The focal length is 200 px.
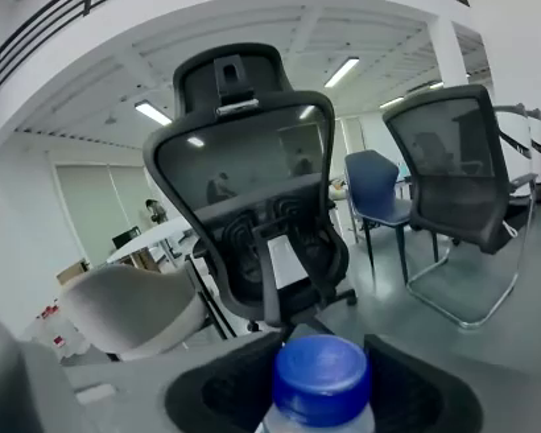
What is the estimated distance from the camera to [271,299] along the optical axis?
23.61 inches

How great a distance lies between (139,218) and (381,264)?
202.08 inches

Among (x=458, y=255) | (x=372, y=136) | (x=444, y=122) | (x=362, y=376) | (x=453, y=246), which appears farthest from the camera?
(x=372, y=136)

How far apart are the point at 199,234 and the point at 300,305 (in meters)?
0.398

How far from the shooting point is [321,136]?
55.4cm

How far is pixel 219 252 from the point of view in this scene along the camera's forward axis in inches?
24.81

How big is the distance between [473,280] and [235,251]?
1277mm

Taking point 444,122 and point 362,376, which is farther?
point 444,122

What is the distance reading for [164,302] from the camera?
1.850 ft

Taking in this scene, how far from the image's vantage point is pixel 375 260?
1373mm

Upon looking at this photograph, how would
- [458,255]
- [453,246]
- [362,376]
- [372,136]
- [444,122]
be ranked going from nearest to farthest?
[362,376], [444,122], [458,255], [453,246], [372,136]

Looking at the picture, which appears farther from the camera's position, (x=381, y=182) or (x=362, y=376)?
(x=381, y=182)

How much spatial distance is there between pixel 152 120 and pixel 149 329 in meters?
4.325

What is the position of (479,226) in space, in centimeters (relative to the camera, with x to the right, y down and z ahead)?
(75.5, 1.7, 47.6)

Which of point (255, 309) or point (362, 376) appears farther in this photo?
point (255, 309)

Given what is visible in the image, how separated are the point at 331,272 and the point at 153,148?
0.649m

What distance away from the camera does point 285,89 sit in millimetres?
513

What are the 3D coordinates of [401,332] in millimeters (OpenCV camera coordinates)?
(591, 544, 699)

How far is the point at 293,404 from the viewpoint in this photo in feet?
0.202

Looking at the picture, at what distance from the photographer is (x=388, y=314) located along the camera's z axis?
0.834 m

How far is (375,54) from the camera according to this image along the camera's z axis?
109.13 inches

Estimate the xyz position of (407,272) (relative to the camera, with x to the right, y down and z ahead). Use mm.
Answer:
(786, 324, 948)

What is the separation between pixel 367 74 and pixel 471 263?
14.331 ft
